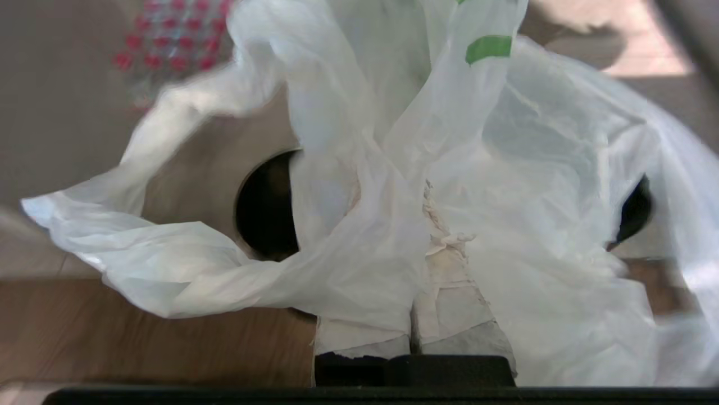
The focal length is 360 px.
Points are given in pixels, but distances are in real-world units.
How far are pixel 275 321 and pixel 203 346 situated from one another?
5.69 inches

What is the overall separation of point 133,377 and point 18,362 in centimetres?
23.5

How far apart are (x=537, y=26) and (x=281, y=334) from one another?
1.192m

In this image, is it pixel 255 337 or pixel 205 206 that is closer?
pixel 255 337

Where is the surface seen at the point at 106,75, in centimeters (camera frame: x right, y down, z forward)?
(-54.3, -27.5, 76.5)

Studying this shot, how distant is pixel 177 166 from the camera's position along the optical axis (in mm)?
902

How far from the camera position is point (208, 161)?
916 millimetres

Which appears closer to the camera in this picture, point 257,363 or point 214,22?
point 257,363

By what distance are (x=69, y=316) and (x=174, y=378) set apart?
0.272m

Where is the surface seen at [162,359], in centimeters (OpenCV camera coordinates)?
(-38.4, 30.1, 69.6)

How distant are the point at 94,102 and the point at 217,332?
0.530m

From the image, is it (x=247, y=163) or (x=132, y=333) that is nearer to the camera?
(x=132, y=333)

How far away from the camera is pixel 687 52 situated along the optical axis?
3.575ft

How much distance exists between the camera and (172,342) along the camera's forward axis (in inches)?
27.93

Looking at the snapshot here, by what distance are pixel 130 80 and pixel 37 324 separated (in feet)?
1.777

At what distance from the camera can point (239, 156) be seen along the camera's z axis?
3.030 ft

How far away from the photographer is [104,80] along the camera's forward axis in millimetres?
761

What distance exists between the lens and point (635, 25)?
1162 mm

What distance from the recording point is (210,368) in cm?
68.5

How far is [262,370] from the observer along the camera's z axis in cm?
68.1

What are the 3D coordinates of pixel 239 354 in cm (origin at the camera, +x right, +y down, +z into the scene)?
(-23.5, 28.9, 69.6)
